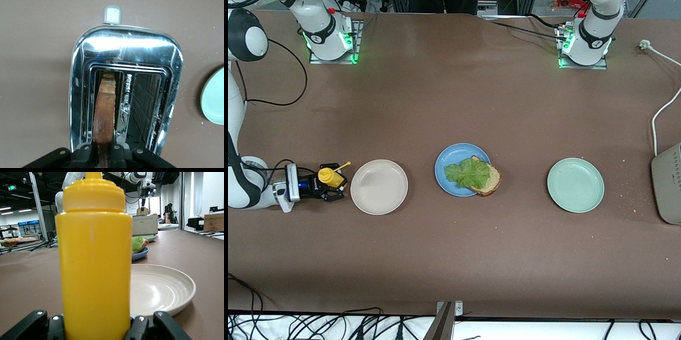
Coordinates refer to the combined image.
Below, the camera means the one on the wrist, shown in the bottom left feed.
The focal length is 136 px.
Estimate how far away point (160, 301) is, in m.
0.209
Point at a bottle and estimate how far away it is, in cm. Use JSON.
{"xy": [93, 259], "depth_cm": 7.2}
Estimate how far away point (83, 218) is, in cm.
6.9
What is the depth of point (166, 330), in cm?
8.6
